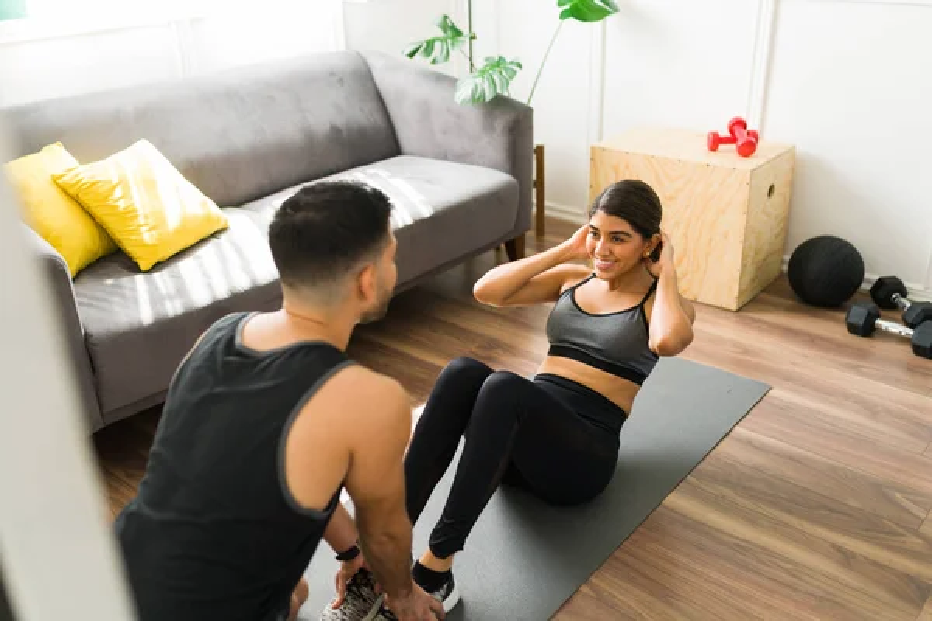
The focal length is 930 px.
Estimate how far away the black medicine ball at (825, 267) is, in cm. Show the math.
Endpoints: (786, 271), (865, 271)
True span ≈ 27.4 cm
Apparent span = 865 - 786 = 79 px
Distance = focal length × true span / apparent span = 930 × 27.4 / 79 = 322.6 cm
